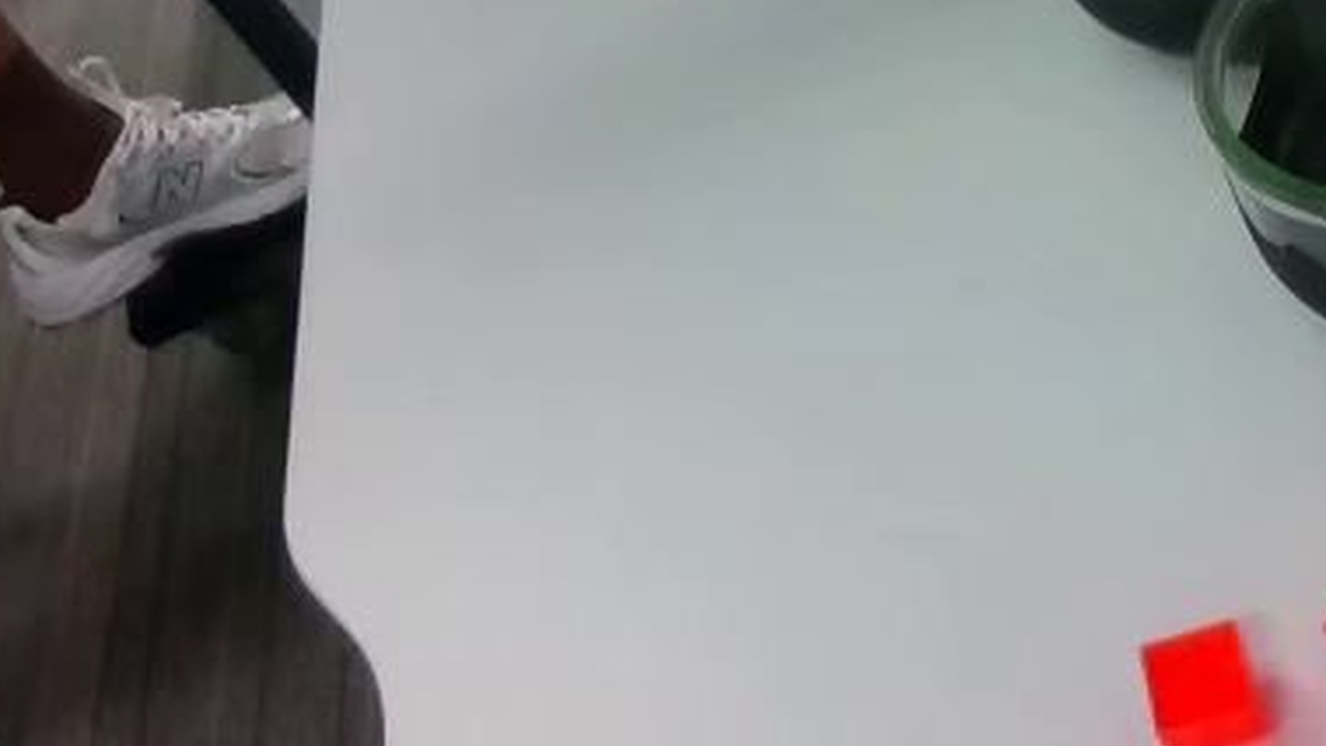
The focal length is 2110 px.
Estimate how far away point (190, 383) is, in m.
1.659
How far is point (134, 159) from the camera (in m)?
1.546
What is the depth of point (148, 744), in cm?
141.7
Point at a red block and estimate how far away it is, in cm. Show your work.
Position in the image: (1205, 688)
Opposite edges: (1153, 707), (1253, 676)
Size in the image = sqrt((1253 - 1153)^2 + (707 - 676)^2) = 105 px
True size ≈ 1.6 cm
Distance = focal length * true size / size in the image = 2110 * 1.6 / 105 = 32.2 cm
